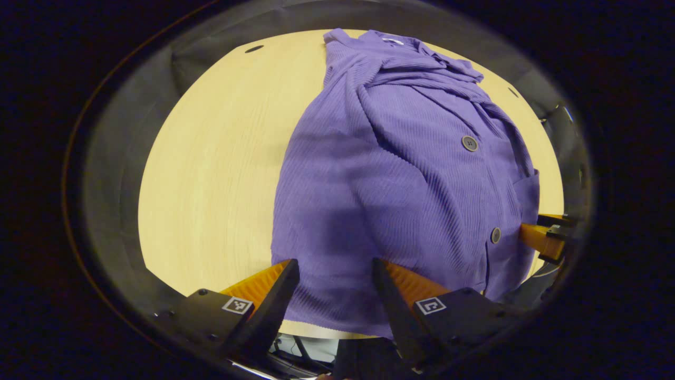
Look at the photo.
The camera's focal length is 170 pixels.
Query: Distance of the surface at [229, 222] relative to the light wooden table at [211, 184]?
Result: Just about 0.066 m.
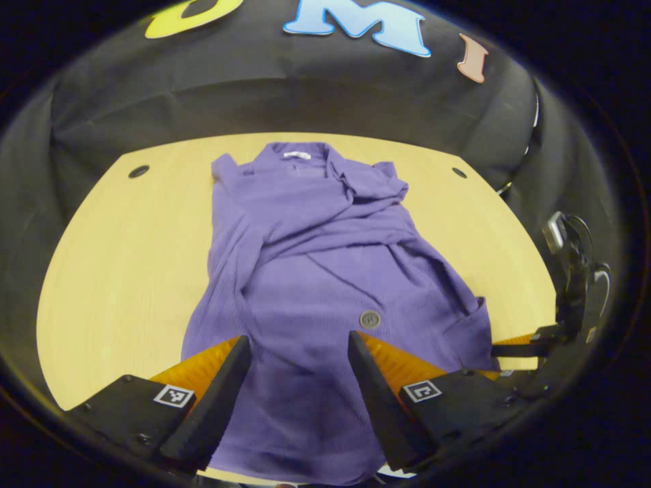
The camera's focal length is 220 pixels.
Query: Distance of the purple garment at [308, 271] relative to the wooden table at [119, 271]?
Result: Just about 0.273 m.
